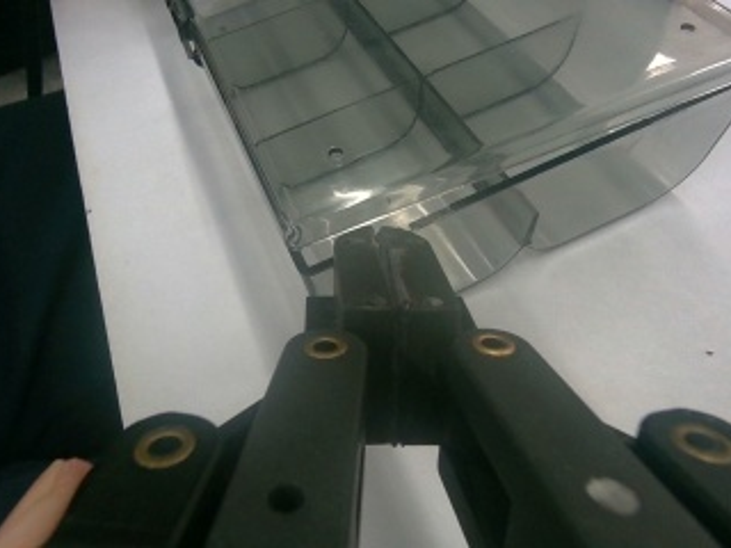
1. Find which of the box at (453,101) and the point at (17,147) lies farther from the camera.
The point at (17,147)
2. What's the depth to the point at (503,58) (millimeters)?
191 millimeters
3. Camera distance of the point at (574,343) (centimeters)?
13.4 centimeters
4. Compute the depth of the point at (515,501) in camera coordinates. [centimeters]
5.5 centimeters
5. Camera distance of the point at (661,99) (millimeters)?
114 millimeters
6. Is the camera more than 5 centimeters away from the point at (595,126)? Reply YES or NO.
YES
